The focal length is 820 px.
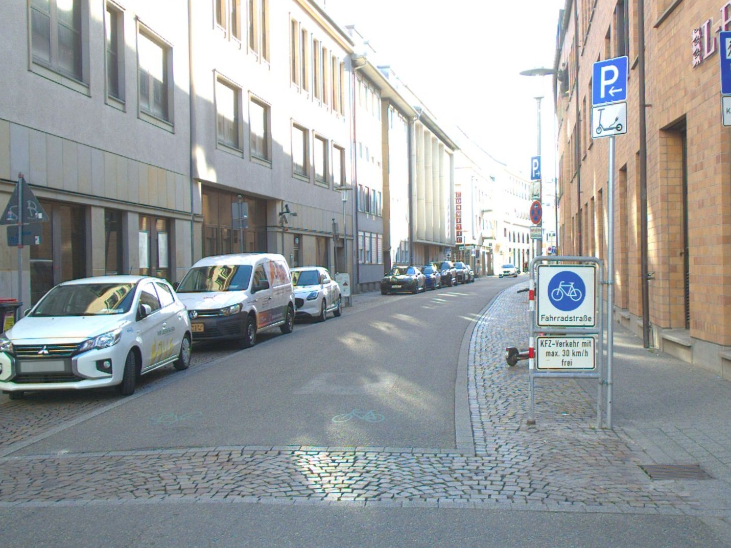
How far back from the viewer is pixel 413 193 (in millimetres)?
59426

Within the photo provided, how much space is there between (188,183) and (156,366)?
39.6 feet

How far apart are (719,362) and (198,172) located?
53.9 ft

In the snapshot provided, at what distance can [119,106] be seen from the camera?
18.7 meters

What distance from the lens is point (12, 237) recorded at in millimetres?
14014

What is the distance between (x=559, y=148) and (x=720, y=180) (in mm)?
38929

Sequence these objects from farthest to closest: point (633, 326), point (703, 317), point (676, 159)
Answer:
point (633, 326) > point (676, 159) > point (703, 317)

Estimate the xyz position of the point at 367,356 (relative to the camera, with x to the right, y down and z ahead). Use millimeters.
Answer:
(30, 1307, 13683)

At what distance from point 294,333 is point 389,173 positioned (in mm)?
34111

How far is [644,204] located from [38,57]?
1190 centimetres

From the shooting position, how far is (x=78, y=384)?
33.7 feet

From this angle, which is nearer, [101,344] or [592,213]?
[101,344]

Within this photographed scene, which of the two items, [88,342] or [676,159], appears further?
[676,159]

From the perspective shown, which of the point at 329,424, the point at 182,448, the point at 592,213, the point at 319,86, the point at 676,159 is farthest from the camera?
the point at 319,86

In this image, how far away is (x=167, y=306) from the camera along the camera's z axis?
41.0ft

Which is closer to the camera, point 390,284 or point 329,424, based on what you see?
point 329,424

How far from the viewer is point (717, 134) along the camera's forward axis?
10.7 metres

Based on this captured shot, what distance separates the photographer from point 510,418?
8507 mm

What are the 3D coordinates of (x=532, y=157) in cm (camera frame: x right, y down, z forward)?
(300, -200, 1464)

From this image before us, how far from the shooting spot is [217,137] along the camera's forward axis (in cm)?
2515

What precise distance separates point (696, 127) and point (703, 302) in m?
2.37

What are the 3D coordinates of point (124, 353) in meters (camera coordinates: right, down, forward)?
(-3.03, 0.95, 10.60)

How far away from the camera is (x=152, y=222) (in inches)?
829
